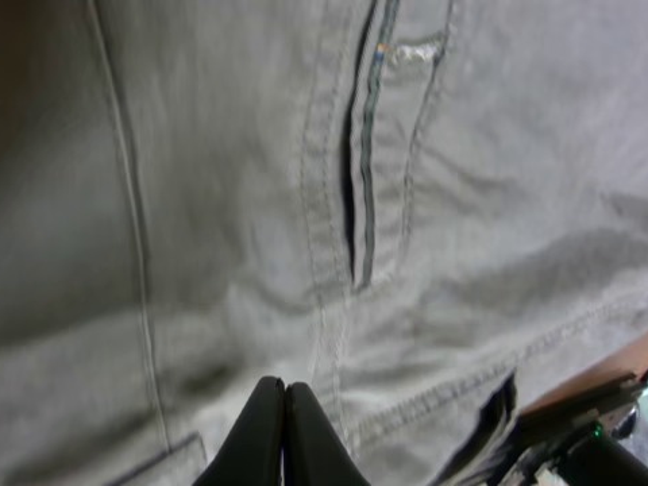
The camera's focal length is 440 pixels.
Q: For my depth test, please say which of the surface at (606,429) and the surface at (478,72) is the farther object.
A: The surface at (606,429)
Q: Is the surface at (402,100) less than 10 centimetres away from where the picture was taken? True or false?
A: False
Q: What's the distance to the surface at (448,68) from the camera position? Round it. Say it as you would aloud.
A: Thirteen centimetres
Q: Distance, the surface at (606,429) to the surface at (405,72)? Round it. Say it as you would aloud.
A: Fifty-three centimetres
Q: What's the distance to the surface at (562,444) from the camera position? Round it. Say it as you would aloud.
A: Forty-two centimetres
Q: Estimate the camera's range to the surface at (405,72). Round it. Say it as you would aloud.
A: Twelve centimetres
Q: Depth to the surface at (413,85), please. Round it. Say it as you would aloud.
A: Twelve centimetres
